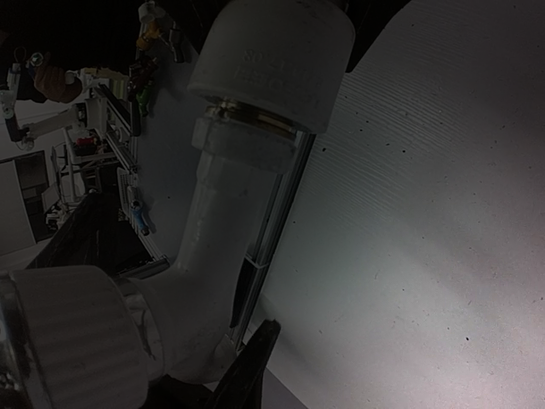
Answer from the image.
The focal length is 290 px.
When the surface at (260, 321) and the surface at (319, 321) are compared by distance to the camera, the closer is the surface at (319, 321).
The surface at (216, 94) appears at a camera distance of 0.063 m.
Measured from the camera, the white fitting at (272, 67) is 0.059 m away.
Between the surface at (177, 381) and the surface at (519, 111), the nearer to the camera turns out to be the surface at (177, 381).
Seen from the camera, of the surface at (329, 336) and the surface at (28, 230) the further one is the surface at (28, 230).
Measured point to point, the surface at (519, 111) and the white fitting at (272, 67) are 0.249 m apart.
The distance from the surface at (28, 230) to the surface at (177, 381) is 6.415 m.
